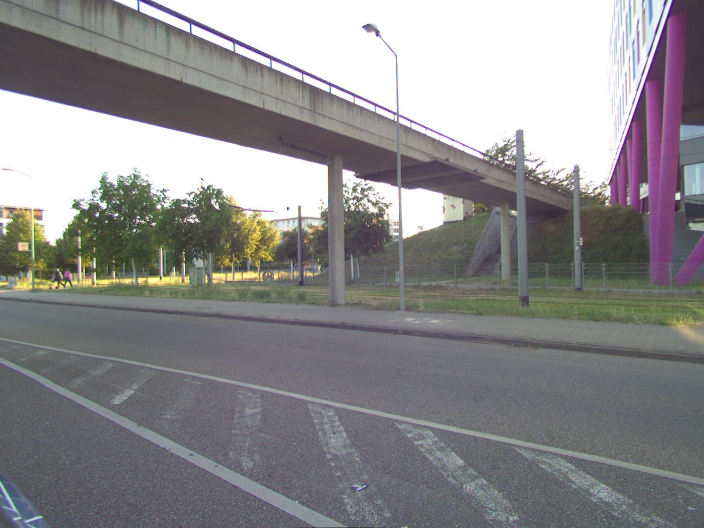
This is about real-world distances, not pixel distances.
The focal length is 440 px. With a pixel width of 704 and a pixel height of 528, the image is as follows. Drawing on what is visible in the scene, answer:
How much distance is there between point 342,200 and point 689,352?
12.3 m

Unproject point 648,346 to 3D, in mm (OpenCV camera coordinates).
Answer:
(5380, 1456, 8057)

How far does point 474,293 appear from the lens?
24332 millimetres

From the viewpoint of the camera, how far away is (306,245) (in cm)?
4124

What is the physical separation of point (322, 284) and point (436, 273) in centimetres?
1006

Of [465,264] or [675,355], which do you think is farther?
[465,264]

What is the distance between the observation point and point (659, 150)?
25.7 m

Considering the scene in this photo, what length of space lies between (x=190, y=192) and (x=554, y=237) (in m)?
28.1

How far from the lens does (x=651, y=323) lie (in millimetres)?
10537

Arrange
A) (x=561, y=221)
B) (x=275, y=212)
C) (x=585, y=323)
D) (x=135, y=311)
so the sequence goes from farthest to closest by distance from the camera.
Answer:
1. (x=561, y=221)
2. (x=275, y=212)
3. (x=135, y=311)
4. (x=585, y=323)

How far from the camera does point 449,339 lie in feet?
32.5

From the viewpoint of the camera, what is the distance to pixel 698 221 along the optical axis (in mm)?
30795

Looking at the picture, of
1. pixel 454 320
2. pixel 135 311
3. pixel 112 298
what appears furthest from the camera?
pixel 112 298

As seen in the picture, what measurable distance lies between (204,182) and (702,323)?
26550mm

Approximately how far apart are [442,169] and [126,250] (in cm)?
1874

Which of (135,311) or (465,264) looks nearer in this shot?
(135,311)

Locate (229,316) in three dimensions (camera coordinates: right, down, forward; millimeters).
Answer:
(-3979, 1666, 14231)

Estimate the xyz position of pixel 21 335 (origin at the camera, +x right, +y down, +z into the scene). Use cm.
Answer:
(-777, 164, 1023)

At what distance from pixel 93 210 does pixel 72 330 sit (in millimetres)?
19207

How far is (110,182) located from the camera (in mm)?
27976

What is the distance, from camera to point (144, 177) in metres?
28.8

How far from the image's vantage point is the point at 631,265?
30196 mm
